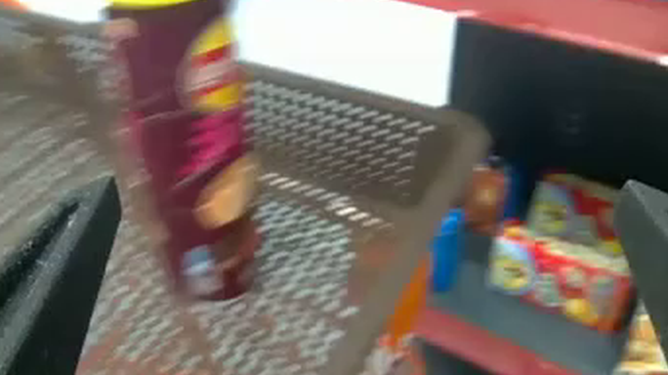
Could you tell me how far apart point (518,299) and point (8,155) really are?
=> 23.6in
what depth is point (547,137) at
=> 33.9in
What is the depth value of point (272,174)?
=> 20.7in
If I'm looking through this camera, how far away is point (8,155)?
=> 21.3in
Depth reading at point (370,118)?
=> 19.2in
